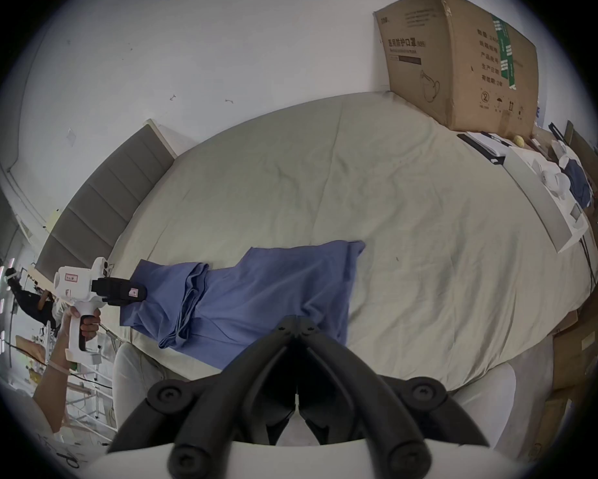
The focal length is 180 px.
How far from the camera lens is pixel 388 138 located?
0.412 m

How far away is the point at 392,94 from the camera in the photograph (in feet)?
2.217

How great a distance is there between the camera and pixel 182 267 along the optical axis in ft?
1.024

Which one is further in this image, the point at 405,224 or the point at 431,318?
the point at 405,224

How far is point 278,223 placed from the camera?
0.335 meters

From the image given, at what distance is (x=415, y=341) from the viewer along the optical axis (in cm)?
16.8

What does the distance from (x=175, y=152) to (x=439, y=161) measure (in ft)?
4.997

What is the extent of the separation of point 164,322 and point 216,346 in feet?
0.373

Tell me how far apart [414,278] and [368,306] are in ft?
0.241

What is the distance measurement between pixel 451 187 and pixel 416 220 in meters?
0.131

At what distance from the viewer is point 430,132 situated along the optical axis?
1.291 ft

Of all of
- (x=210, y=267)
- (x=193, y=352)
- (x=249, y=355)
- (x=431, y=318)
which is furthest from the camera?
(x=210, y=267)

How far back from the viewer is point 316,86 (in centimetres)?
77.3

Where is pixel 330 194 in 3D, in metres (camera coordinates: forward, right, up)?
(0.341, 0.060, 0.086)

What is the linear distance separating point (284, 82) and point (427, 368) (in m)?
1.192

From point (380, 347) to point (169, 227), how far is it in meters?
0.591

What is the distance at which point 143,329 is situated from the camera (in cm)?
25.3

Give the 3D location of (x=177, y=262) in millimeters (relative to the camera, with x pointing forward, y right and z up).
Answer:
(363, -280, -54)

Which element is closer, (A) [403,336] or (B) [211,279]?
(A) [403,336]

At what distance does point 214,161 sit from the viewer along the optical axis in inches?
25.86

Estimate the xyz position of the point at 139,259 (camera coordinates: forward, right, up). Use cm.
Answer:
(43.4, -50.0, -6.4)

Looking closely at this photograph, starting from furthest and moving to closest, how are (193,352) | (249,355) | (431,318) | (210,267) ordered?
(210,267) → (193,352) → (431,318) → (249,355)

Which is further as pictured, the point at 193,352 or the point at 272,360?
the point at 193,352
